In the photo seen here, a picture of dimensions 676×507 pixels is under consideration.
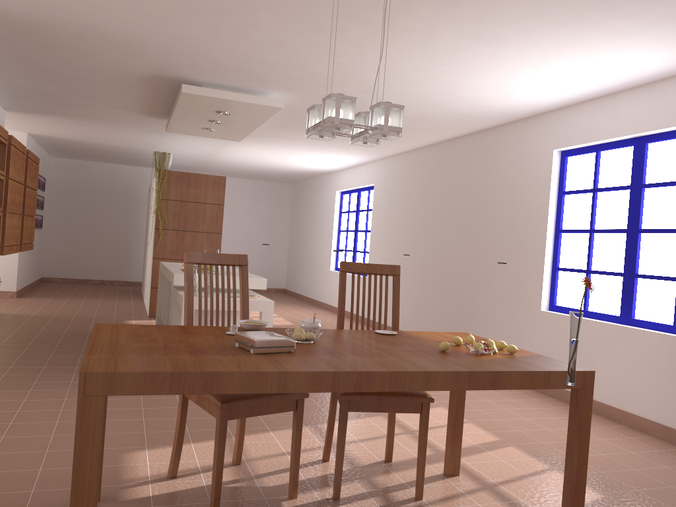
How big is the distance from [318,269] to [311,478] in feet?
27.6

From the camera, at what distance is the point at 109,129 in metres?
7.93

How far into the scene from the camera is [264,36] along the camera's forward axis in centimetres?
391

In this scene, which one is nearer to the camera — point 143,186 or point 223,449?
point 223,449

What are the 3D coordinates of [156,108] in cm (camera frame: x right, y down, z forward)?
(-198, -159, 641)

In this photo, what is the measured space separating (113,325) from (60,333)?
4.29 metres

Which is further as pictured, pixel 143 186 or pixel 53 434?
pixel 143 186

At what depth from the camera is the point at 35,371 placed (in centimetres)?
451

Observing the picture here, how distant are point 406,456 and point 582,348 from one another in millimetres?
2183

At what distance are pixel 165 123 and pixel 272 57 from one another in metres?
3.37

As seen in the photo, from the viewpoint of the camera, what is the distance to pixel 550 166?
5216 mm

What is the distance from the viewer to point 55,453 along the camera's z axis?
2.91 m

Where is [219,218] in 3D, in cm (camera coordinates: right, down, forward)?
(-165, -48, 816)

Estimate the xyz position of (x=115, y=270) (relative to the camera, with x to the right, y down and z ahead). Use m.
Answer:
(-4.60, 0.36, 12.13)

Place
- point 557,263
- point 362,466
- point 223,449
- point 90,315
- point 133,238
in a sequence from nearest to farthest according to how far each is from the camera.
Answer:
point 223,449 → point 362,466 → point 557,263 → point 90,315 → point 133,238

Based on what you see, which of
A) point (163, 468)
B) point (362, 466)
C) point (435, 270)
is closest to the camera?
point (163, 468)

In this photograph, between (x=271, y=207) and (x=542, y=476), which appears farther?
(x=271, y=207)

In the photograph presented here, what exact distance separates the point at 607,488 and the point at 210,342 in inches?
87.3

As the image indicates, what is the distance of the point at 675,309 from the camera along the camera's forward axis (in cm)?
405

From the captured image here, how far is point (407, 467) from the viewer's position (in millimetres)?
3102

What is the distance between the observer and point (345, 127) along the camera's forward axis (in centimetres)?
219

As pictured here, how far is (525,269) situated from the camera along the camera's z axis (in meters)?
5.46

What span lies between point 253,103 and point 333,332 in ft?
10.3
